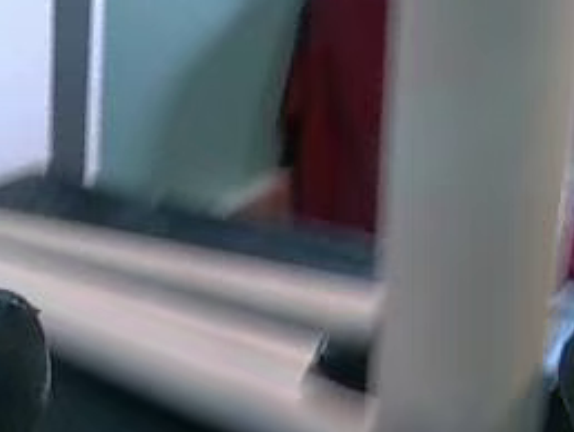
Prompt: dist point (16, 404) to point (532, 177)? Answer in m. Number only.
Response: 0.113

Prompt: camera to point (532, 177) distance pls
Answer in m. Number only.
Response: 0.171

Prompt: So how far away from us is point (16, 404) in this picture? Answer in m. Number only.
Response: 0.090

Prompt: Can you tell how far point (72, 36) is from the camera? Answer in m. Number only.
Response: 0.950

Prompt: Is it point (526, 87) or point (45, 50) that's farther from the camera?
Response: point (45, 50)

